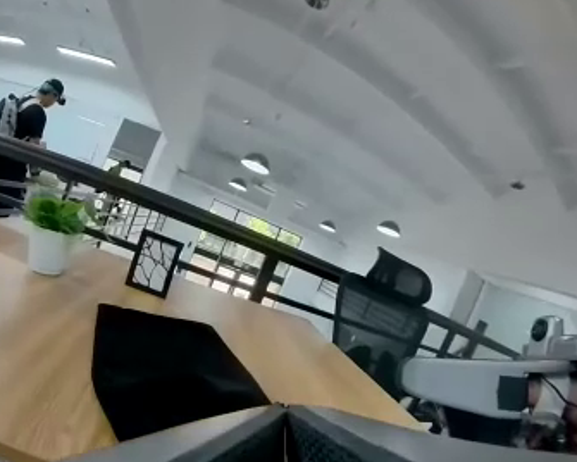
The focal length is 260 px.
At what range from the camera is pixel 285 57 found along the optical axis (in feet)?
11.45

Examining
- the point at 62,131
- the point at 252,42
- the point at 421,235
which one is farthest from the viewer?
the point at 421,235

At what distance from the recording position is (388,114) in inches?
149.75

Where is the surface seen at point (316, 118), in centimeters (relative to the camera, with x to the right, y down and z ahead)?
(47.5, -196.9, 447.0)

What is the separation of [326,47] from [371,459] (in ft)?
12.93

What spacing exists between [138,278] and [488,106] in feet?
12.93

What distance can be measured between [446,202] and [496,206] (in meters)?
1.03

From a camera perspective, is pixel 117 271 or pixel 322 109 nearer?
pixel 117 271

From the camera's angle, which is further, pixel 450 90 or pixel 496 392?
pixel 450 90

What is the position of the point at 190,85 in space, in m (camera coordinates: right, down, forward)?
(-1.476, -2.295, 3.749)

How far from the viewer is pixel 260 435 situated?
75 mm

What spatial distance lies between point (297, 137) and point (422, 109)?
2382 millimetres

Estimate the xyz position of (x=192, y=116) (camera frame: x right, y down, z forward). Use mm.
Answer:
(-1824, -2260, 4802)

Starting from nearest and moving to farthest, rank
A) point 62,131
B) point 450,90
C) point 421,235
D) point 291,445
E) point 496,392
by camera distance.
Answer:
1. point 291,445
2. point 496,392
3. point 450,90
4. point 62,131
5. point 421,235

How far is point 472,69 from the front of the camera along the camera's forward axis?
2.40 meters

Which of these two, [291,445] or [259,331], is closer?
[291,445]

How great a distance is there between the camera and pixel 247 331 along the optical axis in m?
0.62

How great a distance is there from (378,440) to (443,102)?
4.08 metres

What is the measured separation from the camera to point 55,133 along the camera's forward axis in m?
3.87

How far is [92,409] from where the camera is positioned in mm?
187

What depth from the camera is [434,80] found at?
9.359 feet

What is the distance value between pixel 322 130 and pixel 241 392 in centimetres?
489.2

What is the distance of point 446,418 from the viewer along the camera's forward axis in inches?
5.25
